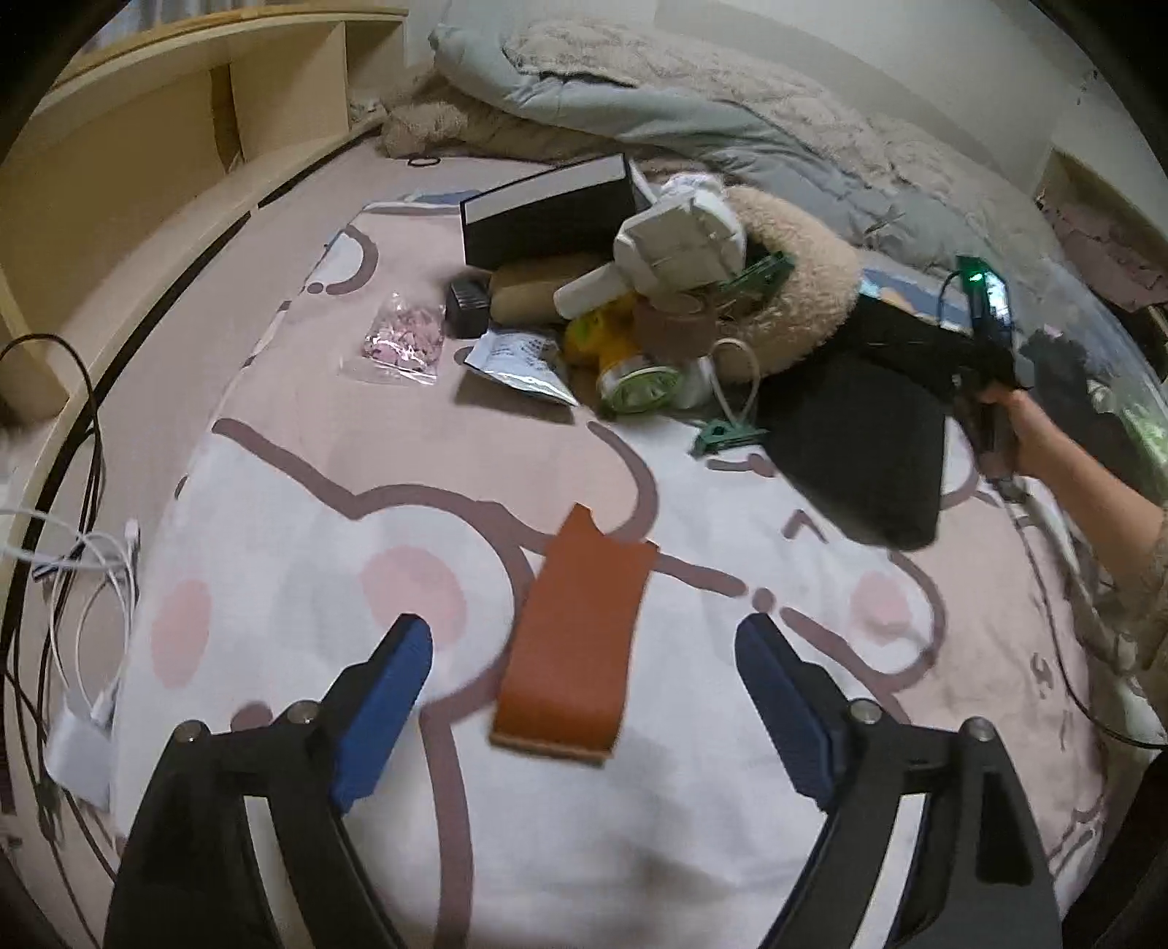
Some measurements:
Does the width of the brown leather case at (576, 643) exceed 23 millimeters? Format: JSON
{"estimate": true}
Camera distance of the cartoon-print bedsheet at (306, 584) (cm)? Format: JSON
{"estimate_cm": 15.5}
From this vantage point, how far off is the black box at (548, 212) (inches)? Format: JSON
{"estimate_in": 8.7}
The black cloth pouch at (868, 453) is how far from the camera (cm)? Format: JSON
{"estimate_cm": 22.5}
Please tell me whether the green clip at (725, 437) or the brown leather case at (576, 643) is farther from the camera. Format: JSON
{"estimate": "green clip"}
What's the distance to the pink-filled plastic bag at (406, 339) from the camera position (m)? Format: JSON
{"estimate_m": 0.248}
